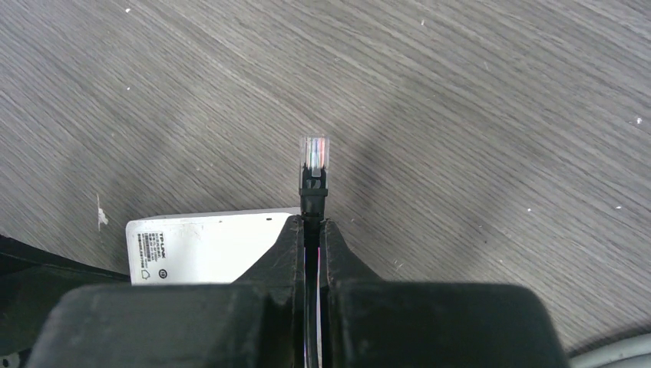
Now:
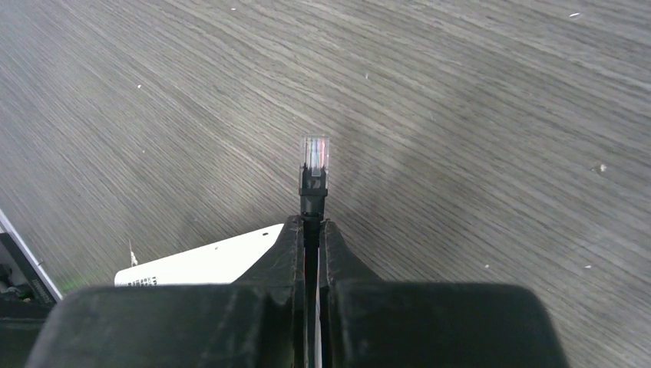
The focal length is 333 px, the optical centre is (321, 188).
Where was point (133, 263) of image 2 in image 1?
[102, 222]
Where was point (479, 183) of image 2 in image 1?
[527, 132]
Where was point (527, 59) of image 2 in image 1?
[583, 19]
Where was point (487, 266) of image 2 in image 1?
[528, 210]
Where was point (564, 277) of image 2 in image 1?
[597, 218]
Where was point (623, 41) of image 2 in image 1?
out of view
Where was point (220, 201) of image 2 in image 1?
[233, 147]
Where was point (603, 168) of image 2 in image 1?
[639, 121]
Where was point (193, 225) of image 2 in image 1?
[192, 174]
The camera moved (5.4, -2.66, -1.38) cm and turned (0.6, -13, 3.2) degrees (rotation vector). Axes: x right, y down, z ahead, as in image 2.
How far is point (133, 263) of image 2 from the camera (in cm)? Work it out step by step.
In image 1: (102, 222)
Lens distortion: small
Corrected for the turn = (102, 222) rotated by (-0.6, 13, -3.2) degrees = (199, 231)
Shift in x = 199 - 133 = 66 px
Pixels from centre = 199 - 321 = -122 px
Depth = (focal length * move right - pixels from centre * move ahead) / shift = (333 * 5.4 - (-122) * (-1.38)) / 66 = (1798.2 - 168.36) / 66 = 1629.84 / 66 = 24.7 cm
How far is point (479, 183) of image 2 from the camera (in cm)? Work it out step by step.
In image 1: (527, 132)
Lens distortion: small
Corrected for the turn = (527, 132) rotated by (-0.6, 13, -3.2) degrees = (646, 109)
Shift in x = 646 - 479 = 167 px
Pixels from centre = 646 - 321 = 325 px
Depth = (focal length * move right - pixels from centre * move ahead) / shift = (333 * 5.4 - 325 * (-1.38)) / 167 = (1798.2 - (-448.5)) / 167 = 2246.7 / 167 = 13.5 cm
